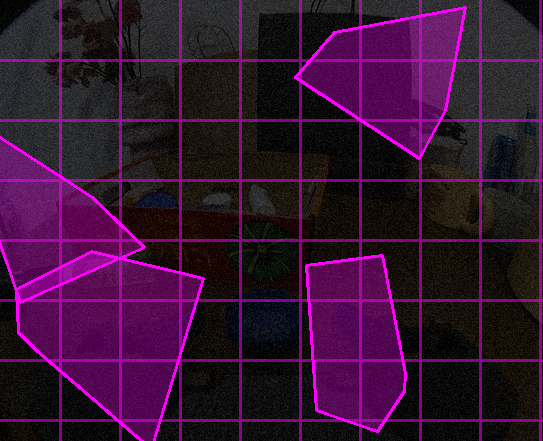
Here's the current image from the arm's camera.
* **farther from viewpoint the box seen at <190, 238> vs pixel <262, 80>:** pixel <262, 80>
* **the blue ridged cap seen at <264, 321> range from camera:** 14.1 centimeters
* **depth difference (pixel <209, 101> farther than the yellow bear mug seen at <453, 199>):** 14.3 centimeters
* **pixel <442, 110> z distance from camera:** 37.7 centimeters
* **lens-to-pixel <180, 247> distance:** 21.7 centimeters
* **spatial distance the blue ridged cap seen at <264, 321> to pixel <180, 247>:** 11.7 centimeters
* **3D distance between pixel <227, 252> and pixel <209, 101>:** 37.9 centimeters
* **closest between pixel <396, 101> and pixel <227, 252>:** pixel <227, 252>
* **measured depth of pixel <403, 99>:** 30.7 centimeters
